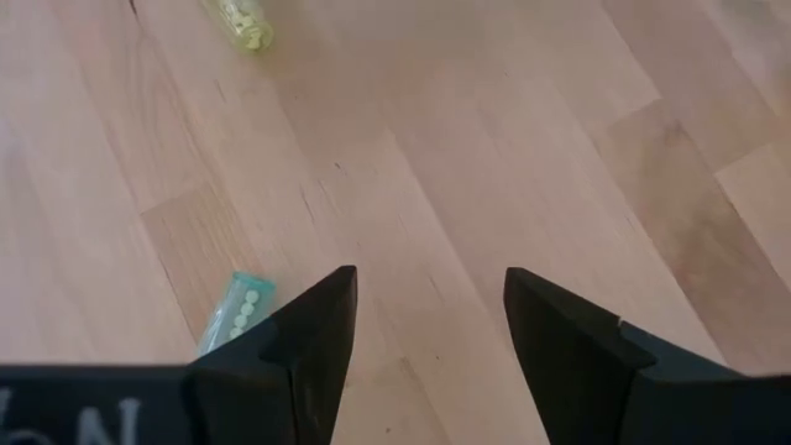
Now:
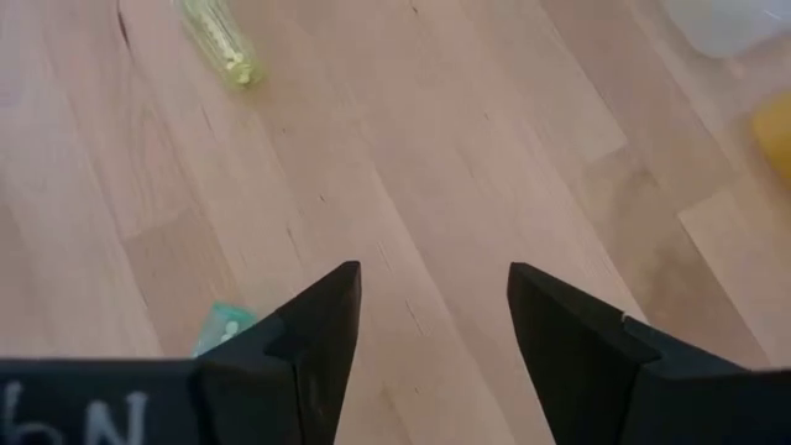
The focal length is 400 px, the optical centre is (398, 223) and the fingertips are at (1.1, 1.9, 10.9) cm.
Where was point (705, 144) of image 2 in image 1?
[746, 96]
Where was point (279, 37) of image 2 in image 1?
out of view
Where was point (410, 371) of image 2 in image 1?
[431, 341]
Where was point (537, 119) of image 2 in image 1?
[560, 76]
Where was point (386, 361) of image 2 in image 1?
[406, 331]
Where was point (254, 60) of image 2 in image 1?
[263, 23]
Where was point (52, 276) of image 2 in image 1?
[75, 251]
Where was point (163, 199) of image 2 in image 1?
[178, 170]
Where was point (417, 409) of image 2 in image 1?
[438, 378]
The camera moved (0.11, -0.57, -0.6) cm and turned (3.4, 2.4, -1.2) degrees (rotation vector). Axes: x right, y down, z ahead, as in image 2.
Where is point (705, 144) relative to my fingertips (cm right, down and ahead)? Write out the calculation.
Same point in image 1: (746, 96)
Lens distortion: small
Without the rotation = (746, 96) rotated by (-3.4, -2.4, 1.2) degrees = (715, 132)
Shift in y = 132 - 144 = -12 px
Pixels from centre = 132 - 223 = -91 px
Depth = (focal length * move down - pixels from centre * move ahead) / shift = (400 * (-0.57) - (-91) * (-0.6)) / (-12) = (-228 - 54.6) / (-12) = -282.6 / (-12) = 23.6 cm
Right of the camera ≈ 18.3 cm
Down from the camera ≈ -4.8 cm
From the fingertips = (right, down, depth) - fingertips = (18.3, -4.8, 23.6) - (1.1, 1.9, 10.9) = (17.2, -6.7, 12.7) cm
Between the fingers? no
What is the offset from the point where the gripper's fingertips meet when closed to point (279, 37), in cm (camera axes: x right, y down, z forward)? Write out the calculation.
Same point in image 1: out of view, so can't triangulate
Depth by eye ≈ 24.3 cm
Right of the camera = (x - centre x) * depth / focal length = (279 - 398) * 24.3 / 400 = -7.2 cm
Down from the camera = (y - centre y) * depth / focal length = (37 - 223) * 24.3 / 400 = -11.3 cm
From the fingertips = (right, down, depth) - fingertips = (-7.2, -11.3, 24.3) - (1.1, 1.9, 10.9) = (-8.3, -13.2, 13.4) cm
Between the fingers? no
